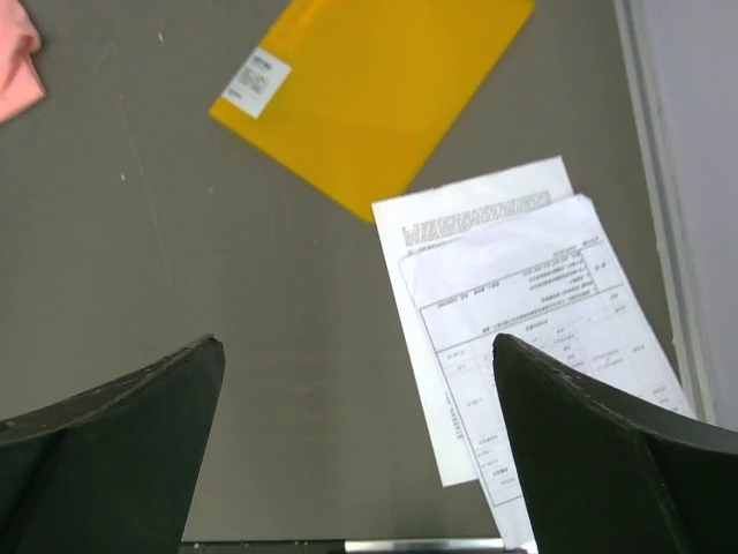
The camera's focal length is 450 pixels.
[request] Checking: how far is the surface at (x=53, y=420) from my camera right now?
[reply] 7.7cm or so.
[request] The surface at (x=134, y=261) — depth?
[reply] I'd say 51.3cm.
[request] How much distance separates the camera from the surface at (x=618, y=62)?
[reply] 50.2cm or so.
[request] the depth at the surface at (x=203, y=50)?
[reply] 55.3cm or so.
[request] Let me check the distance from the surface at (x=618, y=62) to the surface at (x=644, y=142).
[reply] It comes to 9.9cm.
